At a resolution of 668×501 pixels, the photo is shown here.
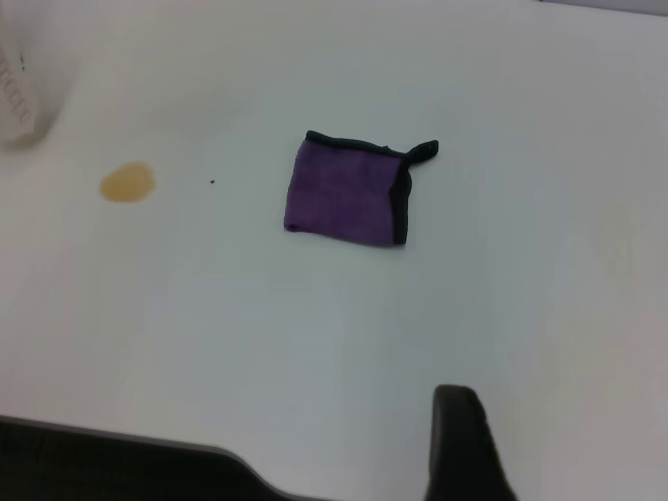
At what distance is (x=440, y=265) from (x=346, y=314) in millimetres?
97

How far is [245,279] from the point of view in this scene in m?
0.543

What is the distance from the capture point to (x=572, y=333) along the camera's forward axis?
1.712 feet

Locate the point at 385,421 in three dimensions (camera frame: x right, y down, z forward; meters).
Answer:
(0.043, 0.124, 0.479)

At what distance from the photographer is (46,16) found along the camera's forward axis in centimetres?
72.1

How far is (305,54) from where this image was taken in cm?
69.7

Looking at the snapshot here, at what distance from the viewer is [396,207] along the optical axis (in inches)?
22.54

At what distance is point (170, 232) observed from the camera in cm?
56.7

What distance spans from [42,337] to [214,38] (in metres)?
0.379

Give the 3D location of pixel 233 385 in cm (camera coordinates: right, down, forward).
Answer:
(-7.3, 10.0, 49.1)

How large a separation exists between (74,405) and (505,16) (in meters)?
0.612

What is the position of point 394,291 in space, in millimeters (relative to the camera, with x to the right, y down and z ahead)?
(56, 30, 539)

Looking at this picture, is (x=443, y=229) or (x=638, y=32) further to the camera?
(x=638, y=32)

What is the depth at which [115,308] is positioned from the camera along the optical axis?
1.724 ft

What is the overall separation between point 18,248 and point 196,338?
183 mm

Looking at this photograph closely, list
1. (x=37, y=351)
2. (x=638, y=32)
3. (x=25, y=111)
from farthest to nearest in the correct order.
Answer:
(x=638, y=32), (x=25, y=111), (x=37, y=351)

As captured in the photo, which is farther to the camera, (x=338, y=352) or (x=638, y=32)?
(x=638, y=32)

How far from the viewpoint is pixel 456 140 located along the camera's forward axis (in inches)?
24.97

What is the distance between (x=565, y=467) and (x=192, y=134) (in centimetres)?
44.3

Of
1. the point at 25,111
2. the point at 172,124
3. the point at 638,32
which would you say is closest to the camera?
the point at 25,111

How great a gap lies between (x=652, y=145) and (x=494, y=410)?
335mm

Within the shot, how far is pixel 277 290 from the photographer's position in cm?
53.7

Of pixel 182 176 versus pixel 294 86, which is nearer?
pixel 182 176
